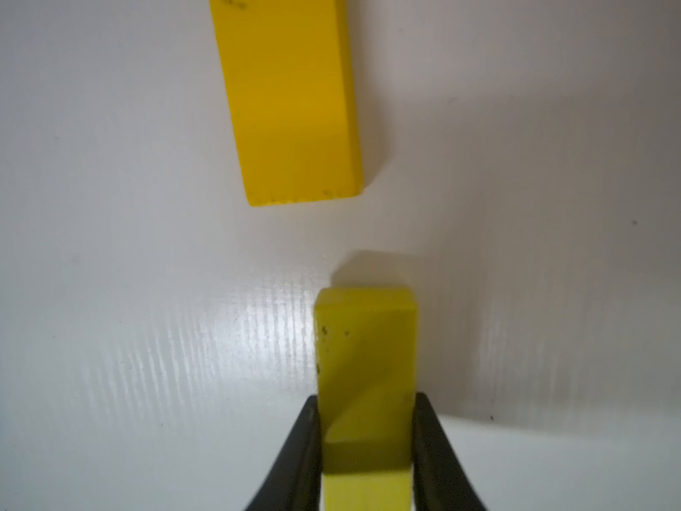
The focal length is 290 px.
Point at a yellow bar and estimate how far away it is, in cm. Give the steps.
Position in the image: (281, 41)
Endpoints: (229, 103), (353, 91)
Size in the image = √((353 − 229)² + (103 − 91)²) = 125 px
Real size ≈ 3.2 cm
Distance from the camera = focal length × real size ÷ size in the image = 290 × 3.2 ÷ 125 = 7.4 cm
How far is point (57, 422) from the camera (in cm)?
11.8
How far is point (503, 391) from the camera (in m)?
0.101
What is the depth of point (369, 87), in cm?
8.1
